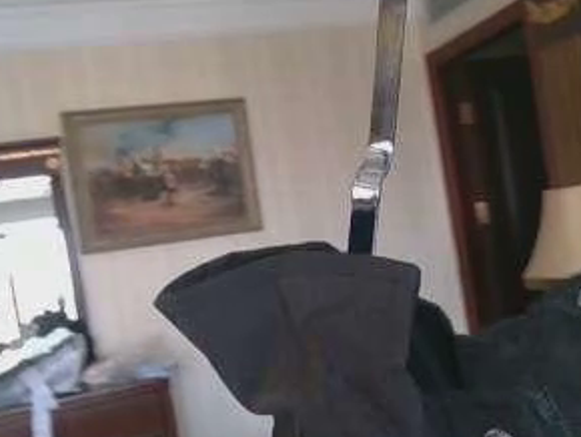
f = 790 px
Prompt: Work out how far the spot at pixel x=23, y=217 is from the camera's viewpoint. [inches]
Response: That's 131.1in.

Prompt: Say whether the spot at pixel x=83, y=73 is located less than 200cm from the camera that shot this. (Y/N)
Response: N

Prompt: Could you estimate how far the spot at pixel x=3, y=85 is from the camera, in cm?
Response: Roughly 340.9cm from the viewpoint.

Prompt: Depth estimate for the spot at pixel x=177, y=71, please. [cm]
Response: Close to 364.6cm.

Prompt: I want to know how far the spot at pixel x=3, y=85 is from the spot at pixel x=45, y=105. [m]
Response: My estimate is 0.185m.

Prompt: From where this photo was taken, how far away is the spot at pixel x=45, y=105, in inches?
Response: The depth is 136.1in.

